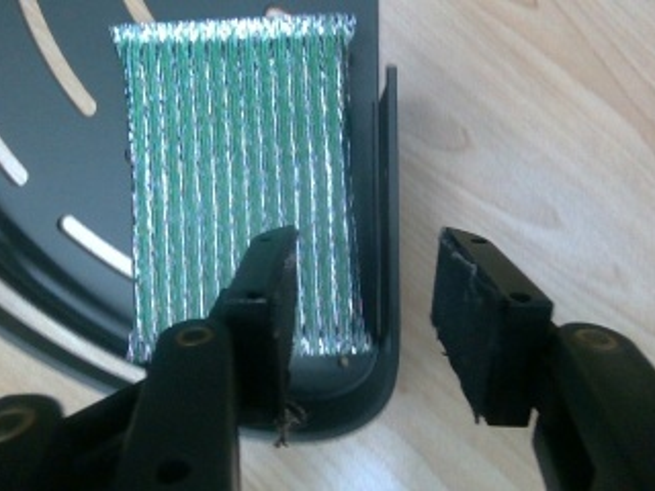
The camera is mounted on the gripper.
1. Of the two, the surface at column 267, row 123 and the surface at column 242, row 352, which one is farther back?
surface at column 267, row 123
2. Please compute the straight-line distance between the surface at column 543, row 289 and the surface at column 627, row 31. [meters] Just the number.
0.112
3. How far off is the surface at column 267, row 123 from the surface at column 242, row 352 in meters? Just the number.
0.122
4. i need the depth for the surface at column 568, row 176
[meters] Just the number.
0.185
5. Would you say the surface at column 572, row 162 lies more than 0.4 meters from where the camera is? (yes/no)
no
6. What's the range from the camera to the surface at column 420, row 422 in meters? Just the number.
0.185
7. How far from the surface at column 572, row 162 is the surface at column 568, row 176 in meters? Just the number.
0.006
